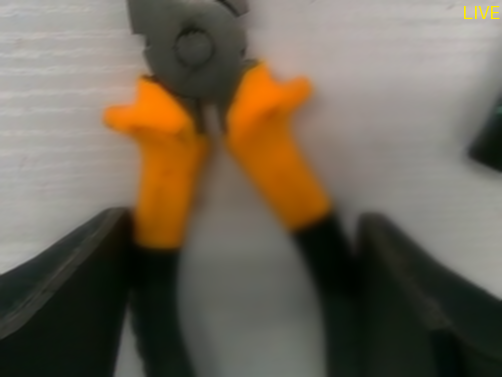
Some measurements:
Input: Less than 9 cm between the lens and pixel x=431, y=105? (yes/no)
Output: no
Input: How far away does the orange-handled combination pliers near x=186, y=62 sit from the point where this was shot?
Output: Approximately 13.1 cm.
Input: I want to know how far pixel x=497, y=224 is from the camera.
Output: I'd say 15.9 cm.
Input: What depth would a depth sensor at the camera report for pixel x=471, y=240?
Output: Estimated at 16.0 cm.
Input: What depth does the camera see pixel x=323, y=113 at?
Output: Approximately 14.8 cm.
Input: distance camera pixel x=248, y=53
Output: About 14.2 cm.
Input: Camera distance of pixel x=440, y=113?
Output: The camera is 15.0 cm from pixel x=440, y=113.
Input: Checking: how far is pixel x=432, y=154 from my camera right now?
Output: I'd say 15.3 cm.
